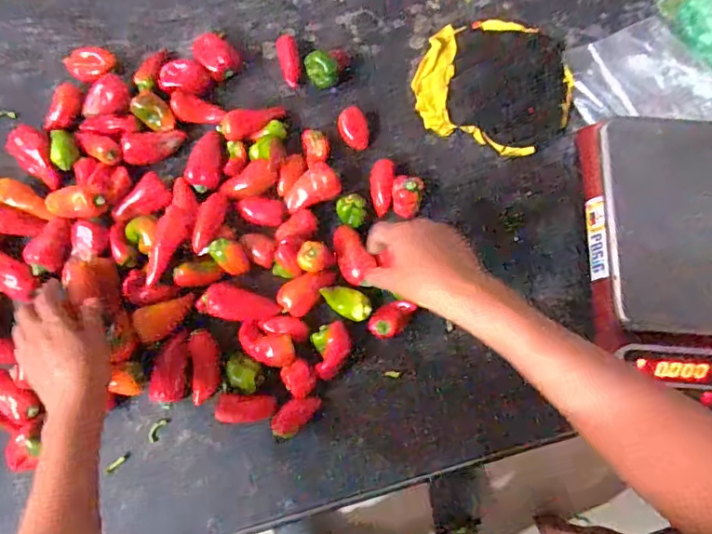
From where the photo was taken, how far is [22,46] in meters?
0.632

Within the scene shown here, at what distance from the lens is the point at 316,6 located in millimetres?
698

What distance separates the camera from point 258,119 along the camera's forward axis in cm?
63.1

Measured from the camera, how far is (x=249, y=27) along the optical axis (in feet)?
2.209

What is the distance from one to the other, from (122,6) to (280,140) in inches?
10.79

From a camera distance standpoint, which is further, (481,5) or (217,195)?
(481,5)

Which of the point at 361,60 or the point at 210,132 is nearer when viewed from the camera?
the point at 210,132

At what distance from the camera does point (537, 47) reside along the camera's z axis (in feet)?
2.275

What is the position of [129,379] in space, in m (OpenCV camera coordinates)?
(-0.242, 0.120, 0.541)

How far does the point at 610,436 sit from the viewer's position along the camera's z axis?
0.366m

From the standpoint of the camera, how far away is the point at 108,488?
1.708 feet

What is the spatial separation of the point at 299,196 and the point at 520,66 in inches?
13.54

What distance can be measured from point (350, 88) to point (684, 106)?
0.419m

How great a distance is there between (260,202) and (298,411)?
9.56 inches

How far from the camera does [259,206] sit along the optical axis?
23.88 inches

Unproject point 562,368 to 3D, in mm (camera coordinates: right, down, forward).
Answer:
(150, 74, 392)

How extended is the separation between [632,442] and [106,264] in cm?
53.1

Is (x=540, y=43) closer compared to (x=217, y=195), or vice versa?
(x=217, y=195)

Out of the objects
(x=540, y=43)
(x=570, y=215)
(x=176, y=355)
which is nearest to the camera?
(x=176, y=355)

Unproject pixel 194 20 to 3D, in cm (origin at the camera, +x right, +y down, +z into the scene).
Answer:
(-21.1, -32.3, 66.9)

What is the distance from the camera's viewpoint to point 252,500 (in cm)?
53.4

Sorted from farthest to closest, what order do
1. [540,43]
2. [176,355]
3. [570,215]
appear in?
1. [540,43]
2. [570,215]
3. [176,355]

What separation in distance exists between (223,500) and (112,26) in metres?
0.589
